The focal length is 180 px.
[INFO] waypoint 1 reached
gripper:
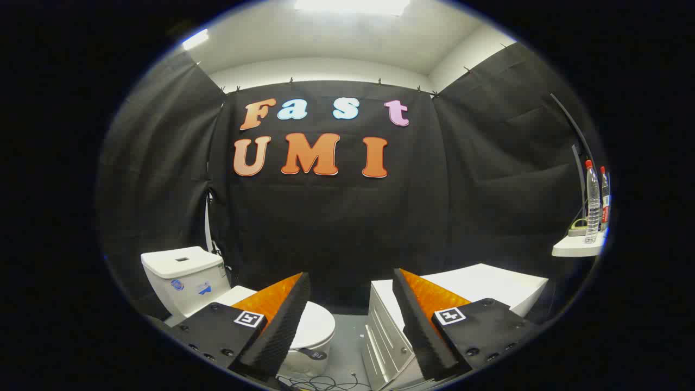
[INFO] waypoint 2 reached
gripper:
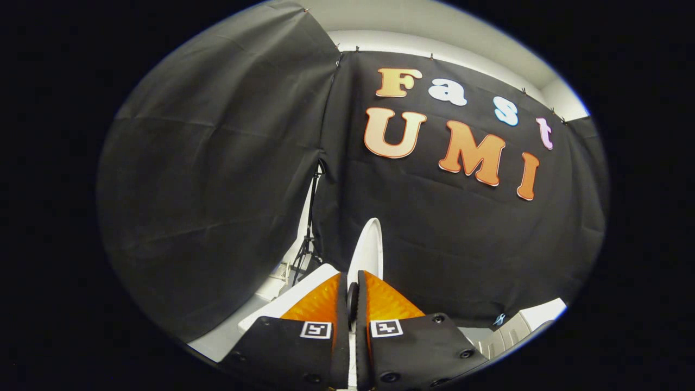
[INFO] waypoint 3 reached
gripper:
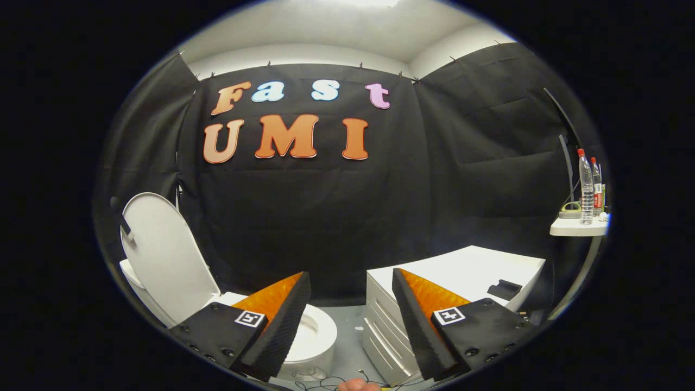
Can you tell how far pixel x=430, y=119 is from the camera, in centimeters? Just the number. 116.1
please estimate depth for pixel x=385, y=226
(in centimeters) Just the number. 113.9
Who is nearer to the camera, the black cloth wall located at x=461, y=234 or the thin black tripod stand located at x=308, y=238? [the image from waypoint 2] black cloth wall
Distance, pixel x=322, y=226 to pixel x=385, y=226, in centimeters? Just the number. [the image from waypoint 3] 40.5
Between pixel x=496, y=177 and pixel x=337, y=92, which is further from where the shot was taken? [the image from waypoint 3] pixel x=337, y=92
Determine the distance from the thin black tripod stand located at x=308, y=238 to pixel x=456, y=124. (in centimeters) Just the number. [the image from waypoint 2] 128.5
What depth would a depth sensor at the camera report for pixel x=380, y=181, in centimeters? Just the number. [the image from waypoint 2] 100.3
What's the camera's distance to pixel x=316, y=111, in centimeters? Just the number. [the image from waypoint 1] 116.9
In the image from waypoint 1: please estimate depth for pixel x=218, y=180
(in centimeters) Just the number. 113.1
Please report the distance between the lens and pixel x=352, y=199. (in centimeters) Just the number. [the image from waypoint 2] 112.3
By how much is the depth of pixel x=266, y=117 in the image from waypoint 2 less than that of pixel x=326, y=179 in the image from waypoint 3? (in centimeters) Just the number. 42.8
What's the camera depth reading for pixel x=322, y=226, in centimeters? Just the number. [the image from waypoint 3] 105.0
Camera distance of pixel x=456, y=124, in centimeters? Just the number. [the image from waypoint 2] 79.1
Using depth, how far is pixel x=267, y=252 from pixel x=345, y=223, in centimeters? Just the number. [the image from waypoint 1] 62.6
